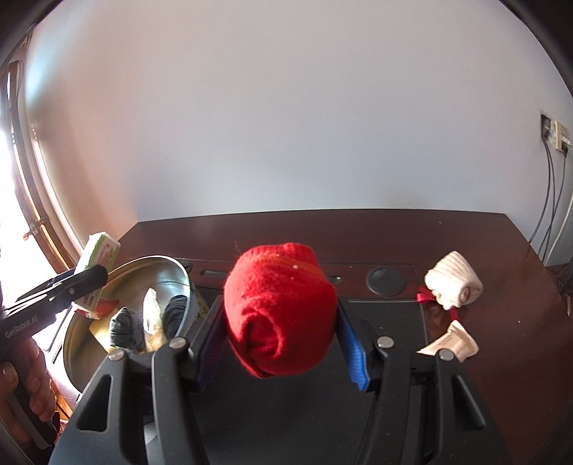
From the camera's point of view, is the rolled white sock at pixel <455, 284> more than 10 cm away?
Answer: Yes.
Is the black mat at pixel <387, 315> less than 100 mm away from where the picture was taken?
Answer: No.
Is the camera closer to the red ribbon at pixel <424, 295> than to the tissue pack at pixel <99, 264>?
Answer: No.
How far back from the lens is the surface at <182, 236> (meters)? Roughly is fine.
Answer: 0.49 m.
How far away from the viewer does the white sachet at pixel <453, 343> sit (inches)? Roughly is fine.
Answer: 6 in.
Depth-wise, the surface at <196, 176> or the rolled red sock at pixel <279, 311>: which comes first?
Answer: The rolled red sock at pixel <279, 311>.
